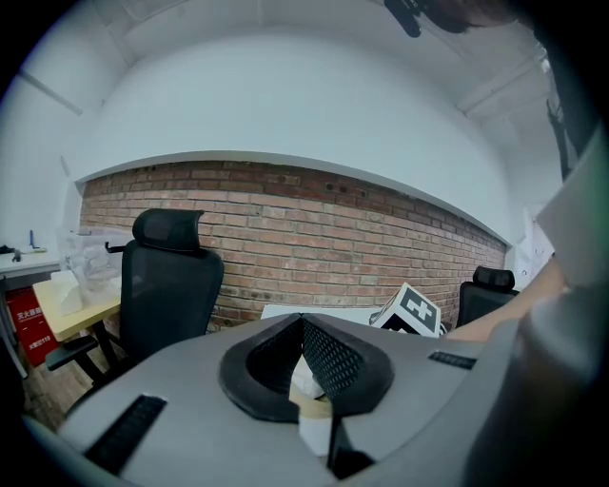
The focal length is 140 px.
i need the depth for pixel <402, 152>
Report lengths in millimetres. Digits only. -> 603
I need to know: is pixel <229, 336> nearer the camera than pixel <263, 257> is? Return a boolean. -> True
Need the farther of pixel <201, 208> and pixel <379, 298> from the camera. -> pixel <379, 298>
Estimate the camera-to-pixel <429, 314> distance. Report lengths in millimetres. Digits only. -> 124
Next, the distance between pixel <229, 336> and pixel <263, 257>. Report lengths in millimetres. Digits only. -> 630
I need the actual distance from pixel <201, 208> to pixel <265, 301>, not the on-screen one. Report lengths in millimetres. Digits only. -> 573
